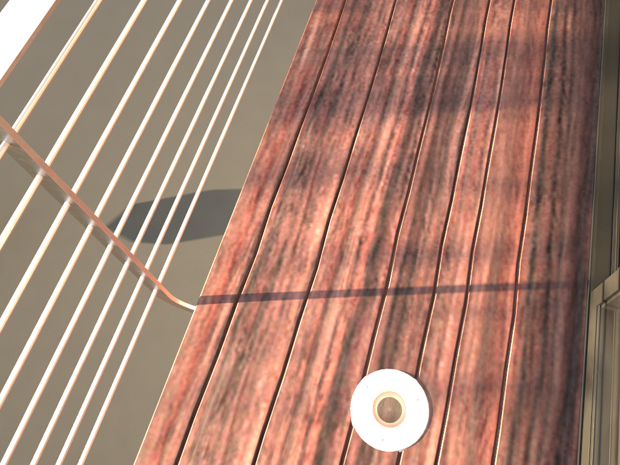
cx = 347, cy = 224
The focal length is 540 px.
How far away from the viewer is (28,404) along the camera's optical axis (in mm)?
9588

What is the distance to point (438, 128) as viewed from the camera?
1.53m

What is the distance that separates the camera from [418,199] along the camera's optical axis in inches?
56.1

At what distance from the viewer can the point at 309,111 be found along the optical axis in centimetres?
156

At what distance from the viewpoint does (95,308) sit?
33.6 feet

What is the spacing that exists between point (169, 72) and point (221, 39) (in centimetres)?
1263

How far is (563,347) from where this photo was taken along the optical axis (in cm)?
124

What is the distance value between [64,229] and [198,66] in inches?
439

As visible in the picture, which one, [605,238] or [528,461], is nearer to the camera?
[528,461]

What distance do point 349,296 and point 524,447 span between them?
0.51 m

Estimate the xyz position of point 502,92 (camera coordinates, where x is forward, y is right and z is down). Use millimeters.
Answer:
(1578, 457, -388)

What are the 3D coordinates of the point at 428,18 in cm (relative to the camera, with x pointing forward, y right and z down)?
(172, 26, -66)

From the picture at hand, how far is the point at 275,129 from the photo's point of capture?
5.03ft

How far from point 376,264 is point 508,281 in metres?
0.33

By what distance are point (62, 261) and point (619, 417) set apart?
37.6 feet

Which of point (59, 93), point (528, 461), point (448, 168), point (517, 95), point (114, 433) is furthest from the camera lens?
point (59, 93)

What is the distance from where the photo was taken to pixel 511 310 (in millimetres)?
1283

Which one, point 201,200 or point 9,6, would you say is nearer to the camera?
point 9,6

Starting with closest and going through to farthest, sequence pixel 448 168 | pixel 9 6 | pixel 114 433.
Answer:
pixel 9 6
pixel 448 168
pixel 114 433

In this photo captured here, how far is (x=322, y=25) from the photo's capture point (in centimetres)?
171

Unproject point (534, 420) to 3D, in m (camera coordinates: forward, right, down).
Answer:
(1.17, 0.41, 0.43)

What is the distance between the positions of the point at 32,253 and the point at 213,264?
11.1 meters
